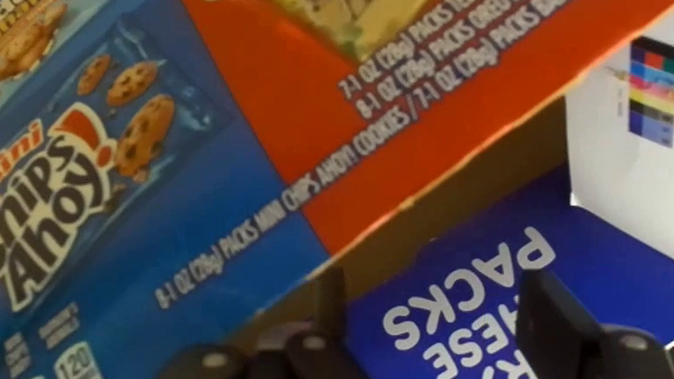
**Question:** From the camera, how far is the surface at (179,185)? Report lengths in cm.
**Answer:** 15.2 centimeters

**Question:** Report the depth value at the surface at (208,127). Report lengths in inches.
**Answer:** 6.2 inches

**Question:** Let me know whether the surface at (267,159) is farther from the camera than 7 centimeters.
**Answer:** yes

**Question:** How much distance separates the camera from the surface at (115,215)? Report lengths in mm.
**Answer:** 158 millimeters

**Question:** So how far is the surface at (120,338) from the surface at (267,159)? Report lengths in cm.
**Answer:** 5.1 centimeters

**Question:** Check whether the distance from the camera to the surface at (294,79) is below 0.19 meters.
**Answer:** yes

